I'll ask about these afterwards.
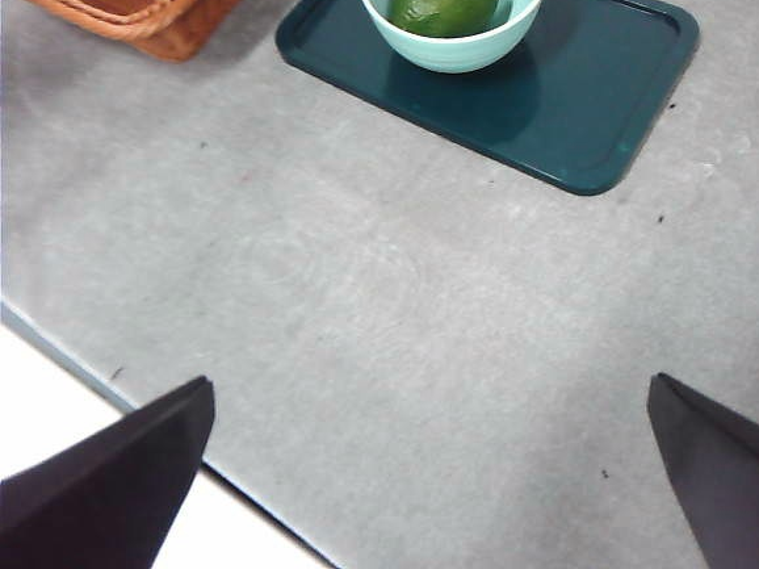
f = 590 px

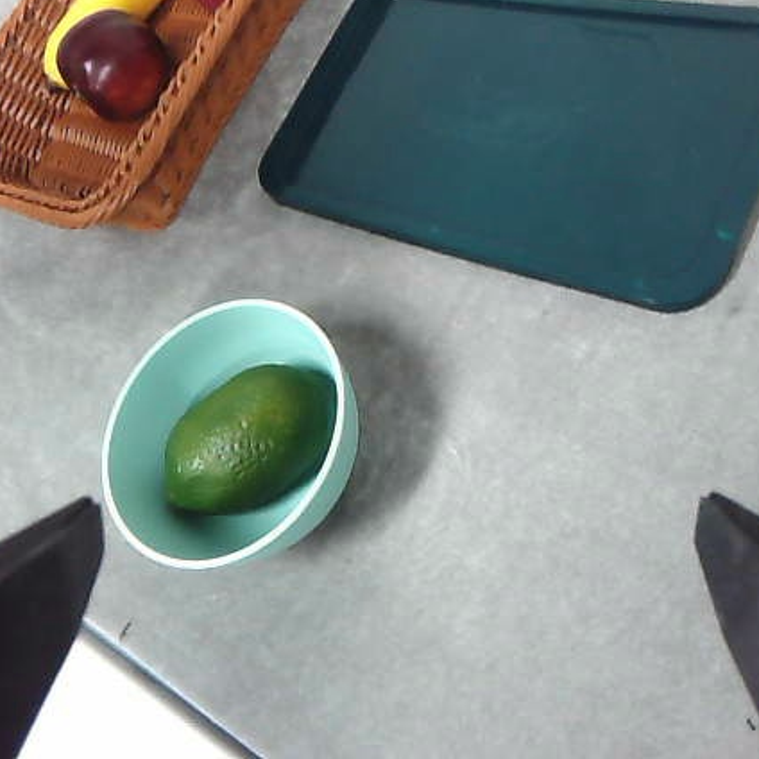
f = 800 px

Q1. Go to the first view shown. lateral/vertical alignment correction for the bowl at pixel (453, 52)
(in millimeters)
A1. right 13, up 56

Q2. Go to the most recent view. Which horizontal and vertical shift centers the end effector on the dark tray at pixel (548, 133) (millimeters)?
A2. right 75, up 16

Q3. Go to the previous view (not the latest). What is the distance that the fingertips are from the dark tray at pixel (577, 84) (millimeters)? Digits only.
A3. 321

